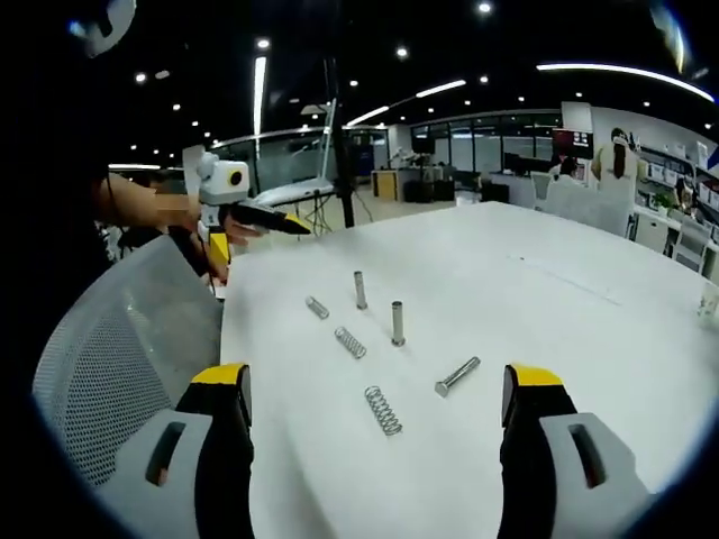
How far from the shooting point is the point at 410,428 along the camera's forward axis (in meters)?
0.169

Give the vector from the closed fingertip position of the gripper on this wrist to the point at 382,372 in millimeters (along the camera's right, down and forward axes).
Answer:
(10, 54, 111)

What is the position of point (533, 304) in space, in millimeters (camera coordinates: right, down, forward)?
(255, 63, 304)

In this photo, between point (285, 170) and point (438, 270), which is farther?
point (285, 170)

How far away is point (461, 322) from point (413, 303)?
8.1cm

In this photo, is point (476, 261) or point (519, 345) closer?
point (519, 345)

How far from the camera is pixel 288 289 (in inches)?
16.84

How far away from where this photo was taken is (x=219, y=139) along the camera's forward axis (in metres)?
4.494

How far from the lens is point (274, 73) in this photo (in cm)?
280.6

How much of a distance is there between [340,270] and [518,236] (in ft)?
1.683

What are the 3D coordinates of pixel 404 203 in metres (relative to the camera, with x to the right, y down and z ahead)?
(0.796, -1.346, 5.147)

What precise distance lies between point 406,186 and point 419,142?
117.9 cm

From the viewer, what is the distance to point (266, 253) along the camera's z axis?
631 mm

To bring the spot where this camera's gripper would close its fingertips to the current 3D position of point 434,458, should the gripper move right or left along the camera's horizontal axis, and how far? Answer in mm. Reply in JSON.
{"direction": "right", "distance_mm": 48}

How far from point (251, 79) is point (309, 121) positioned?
2174 mm

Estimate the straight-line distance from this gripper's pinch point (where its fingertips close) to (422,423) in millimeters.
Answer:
101

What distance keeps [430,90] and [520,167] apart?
261.5 cm

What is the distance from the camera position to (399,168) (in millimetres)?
5212

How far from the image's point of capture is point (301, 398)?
0.208 meters

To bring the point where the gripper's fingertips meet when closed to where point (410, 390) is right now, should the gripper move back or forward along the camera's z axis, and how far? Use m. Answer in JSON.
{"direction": "forward", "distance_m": 0.084}

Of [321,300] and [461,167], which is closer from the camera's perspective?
[321,300]

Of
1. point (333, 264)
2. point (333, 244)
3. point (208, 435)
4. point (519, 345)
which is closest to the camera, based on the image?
point (208, 435)

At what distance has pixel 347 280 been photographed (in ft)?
1.454

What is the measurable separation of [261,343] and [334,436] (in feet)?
0.569

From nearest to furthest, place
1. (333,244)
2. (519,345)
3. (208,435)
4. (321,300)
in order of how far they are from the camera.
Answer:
(208,435) < (519,345) < (321,300) < (333,244)

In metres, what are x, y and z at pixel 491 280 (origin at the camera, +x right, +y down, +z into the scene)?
(0.220, 0.028, 0.388)

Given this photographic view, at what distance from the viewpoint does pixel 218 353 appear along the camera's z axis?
0.290 meters
